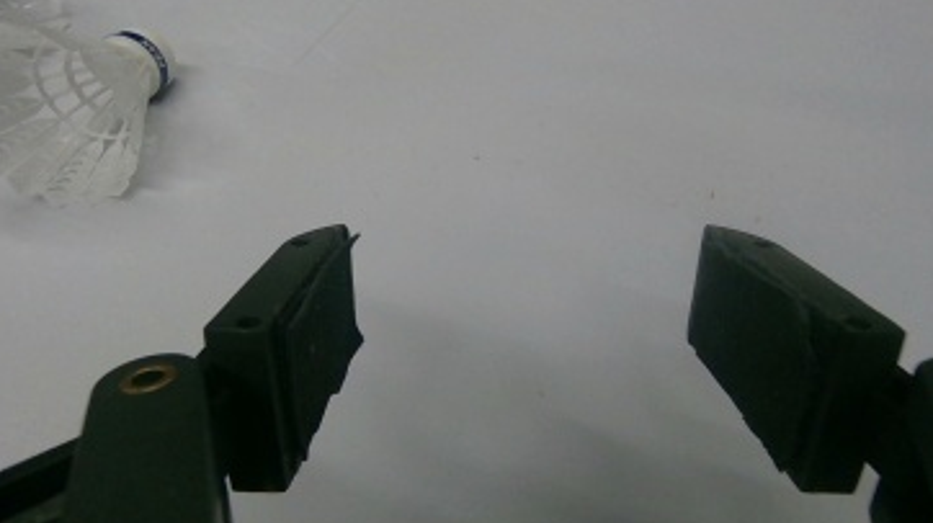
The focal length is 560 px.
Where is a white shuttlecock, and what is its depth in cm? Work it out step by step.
Pixel: (45, 94)
Edges: (46, 196), (55, 29)
Size in pixels = sqrt((55 - 46)**2 + (196 - 29)**2) = 167 px
Actual size ~ 5.7 cm
Depth = focal length * actual size / size in pixels = 560 * 5.7 / 167 = 19.1 cm
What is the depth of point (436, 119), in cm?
20.1
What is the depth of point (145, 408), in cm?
6.1
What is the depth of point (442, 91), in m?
0.212
